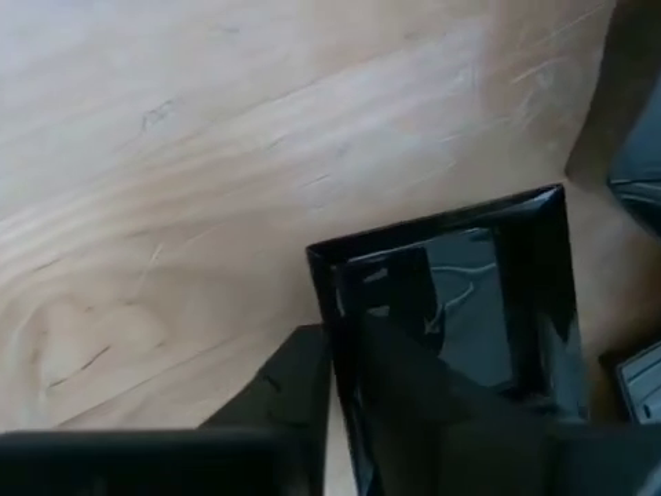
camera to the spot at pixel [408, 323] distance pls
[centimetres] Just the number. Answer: 10.2
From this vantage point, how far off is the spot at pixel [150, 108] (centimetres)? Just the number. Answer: 9.4
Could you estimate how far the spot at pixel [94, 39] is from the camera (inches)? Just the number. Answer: 3.5
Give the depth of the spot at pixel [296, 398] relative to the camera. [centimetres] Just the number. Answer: 6.5
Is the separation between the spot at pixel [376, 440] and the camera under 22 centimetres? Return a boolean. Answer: true
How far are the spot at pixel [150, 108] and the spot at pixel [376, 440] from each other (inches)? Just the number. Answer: 3.3
